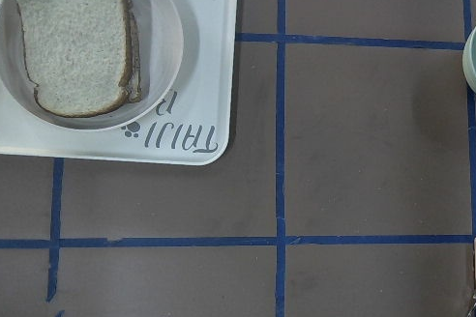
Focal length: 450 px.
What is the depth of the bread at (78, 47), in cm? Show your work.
Real span: about 11.3 cm
Edges: (24, 57), (136, 38)
Span in pixels = sqrt((136 - 24)^2 + (57 - 38)^2) = 114 px
Distance = focal length * real span / span in pixels = 450 * 11.3 / 114 = 44.6 cm
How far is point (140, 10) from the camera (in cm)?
51.5
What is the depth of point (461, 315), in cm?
53.0
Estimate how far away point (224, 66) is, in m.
0.520
